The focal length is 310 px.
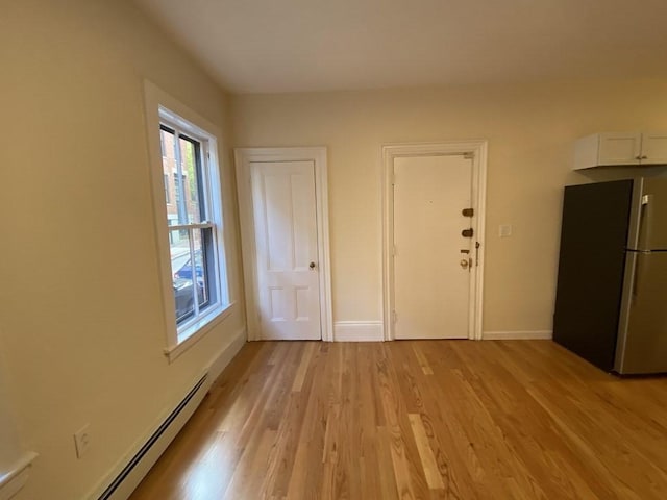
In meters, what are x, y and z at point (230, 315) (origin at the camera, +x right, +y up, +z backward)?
(-0.98, -0.62, -2.96)

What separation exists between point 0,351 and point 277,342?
246 centimetres

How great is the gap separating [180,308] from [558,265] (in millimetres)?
3493

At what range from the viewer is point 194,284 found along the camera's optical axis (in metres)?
2.48

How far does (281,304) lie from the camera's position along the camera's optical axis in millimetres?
3295

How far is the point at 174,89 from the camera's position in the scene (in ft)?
6.85

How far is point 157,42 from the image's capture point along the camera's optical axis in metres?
1.90

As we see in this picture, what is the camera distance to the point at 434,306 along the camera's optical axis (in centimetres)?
324

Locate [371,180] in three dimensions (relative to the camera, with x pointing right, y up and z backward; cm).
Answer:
(38, 69, -311)

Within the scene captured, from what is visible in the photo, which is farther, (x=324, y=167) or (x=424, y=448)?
(x=324, y=167)

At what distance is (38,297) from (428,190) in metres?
2.91

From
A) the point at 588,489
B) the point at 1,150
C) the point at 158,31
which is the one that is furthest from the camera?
the point at 158,31

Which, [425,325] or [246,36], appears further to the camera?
[425,325]

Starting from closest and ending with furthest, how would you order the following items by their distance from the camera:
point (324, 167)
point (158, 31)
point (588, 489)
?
point (588, 489) → point (158, 31) → point (324, 167)

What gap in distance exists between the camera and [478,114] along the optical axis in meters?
2.98

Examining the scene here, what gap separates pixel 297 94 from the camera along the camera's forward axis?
3025mm

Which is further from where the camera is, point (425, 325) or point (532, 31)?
point (425, 325)

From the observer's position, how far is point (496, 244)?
3129mm

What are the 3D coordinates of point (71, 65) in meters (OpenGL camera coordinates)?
(-1.09, 0.77, -1.30)

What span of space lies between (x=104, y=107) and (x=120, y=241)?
0.64m

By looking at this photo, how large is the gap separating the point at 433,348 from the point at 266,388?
164 centimetres

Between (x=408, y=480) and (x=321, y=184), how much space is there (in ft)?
7.95

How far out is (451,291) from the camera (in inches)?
126
